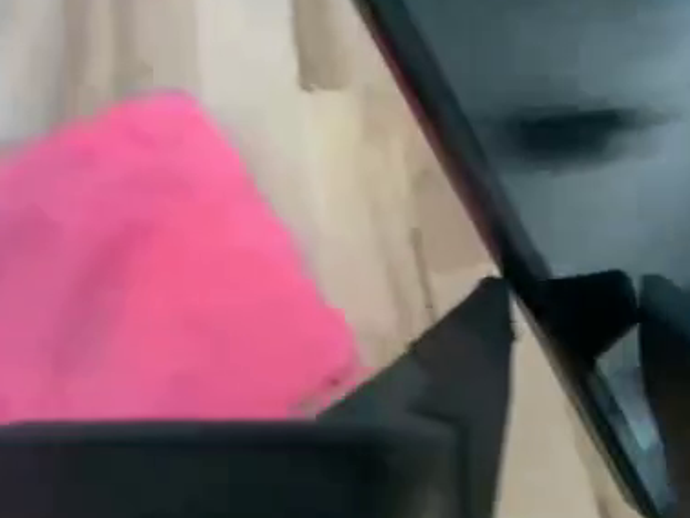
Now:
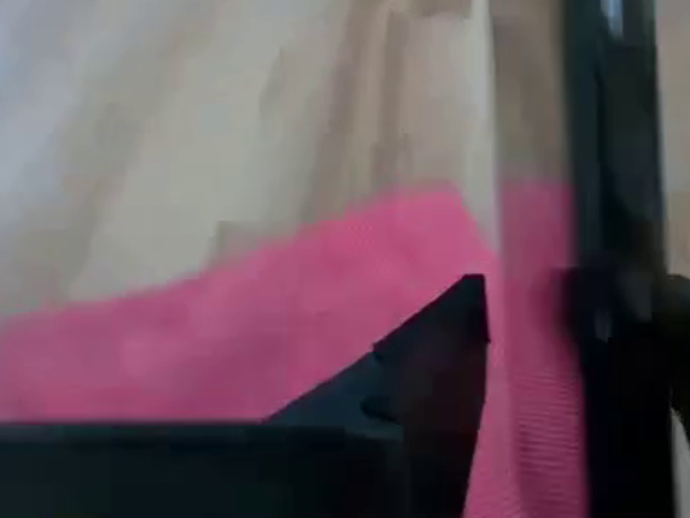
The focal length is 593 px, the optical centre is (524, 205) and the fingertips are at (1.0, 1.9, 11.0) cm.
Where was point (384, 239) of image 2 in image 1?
[130, 141]
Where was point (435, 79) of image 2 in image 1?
[169, 7]
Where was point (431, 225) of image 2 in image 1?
[171, 127]
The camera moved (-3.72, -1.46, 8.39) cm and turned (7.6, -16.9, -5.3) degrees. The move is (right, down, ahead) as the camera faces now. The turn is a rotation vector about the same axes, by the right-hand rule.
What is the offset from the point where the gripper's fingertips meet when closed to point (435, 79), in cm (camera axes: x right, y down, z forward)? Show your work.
Same point in image 1: (169, 7)
Lens distortion: small, but there's too little parallax to triangulate reliably
Estimated depth ≈ 26.4 cm
Right of the camera = (x - centre x) · depth / focal length = (435 - 524) · 26.4 / 593 = -4.0 cm
Down from the camera = (y - centre y) · depth / focal length = (79 - 205) · 26.4 / 593 = -5.6 cm
Offset = (right, down, depth) - fingertips = (-4.0, -5.6, 26.4) - (1.0, 1.9, 11.0) = (-5.0, -7.5, 15.4) cm
If I closed now, would that point be between the fingertips? no
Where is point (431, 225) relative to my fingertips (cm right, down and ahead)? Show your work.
Same point in image 1: (171, 127)
Lens distortion: too large to triangulate
Estimated depth ≈ 20.1 cm
Right of the camera = (x - centre x) · depth / focal length = (431 - 524) · 20.1 / 593 = -3.2 cm
Down from the camera = (y - centre y) · depth / focal length = (225 - 205) · 20.1 / 593 = 0.7 cm
Offset = (right, down, depth) - fingertips = (-3.2, 0.7, 20.1) - (1.0, 1.9, 11.0) = (-4.2, -1.2, 9.1) cm
If I closed now, would that point be between the fingertips? no
